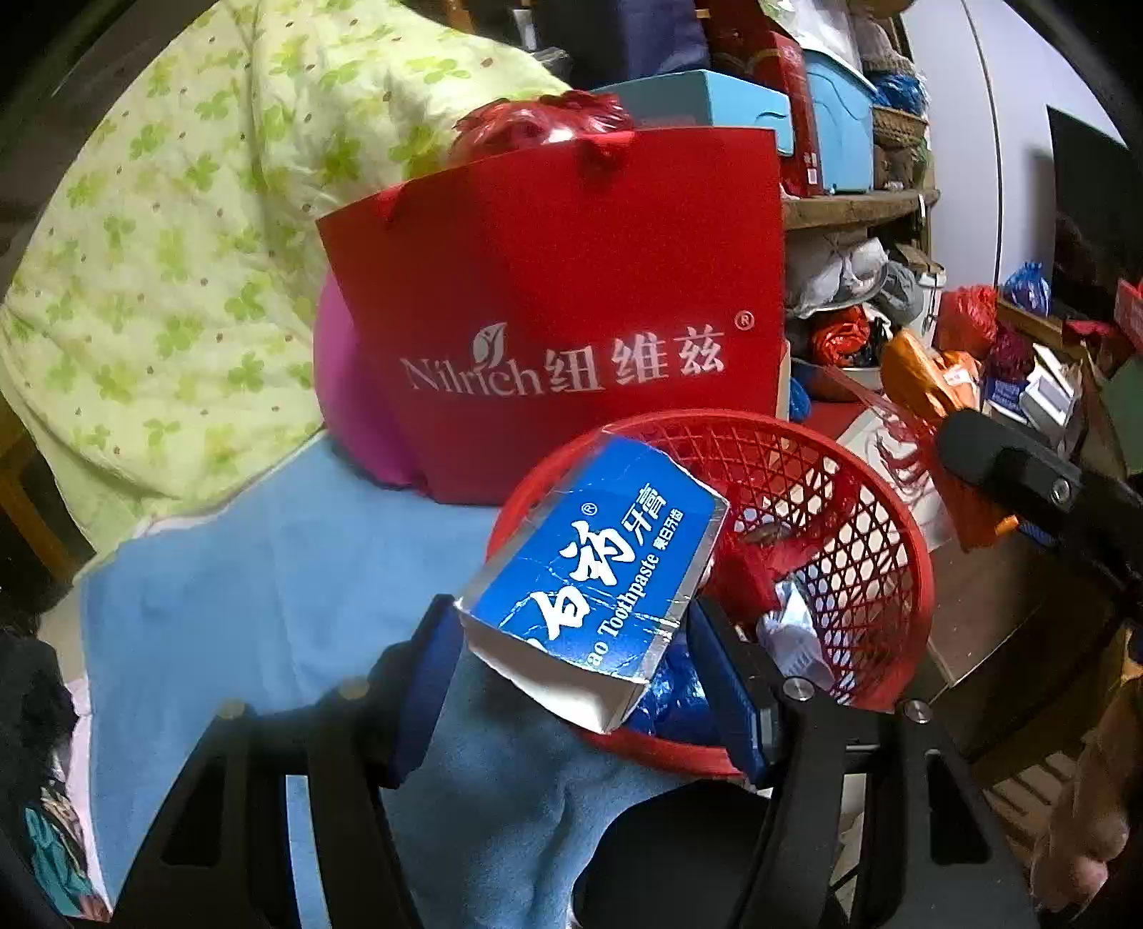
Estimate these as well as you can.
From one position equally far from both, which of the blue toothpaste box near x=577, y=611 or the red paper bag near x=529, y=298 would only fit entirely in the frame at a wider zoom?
the red paper bag
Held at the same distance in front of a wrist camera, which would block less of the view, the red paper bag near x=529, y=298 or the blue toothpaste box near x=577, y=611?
the blue toothpaste box
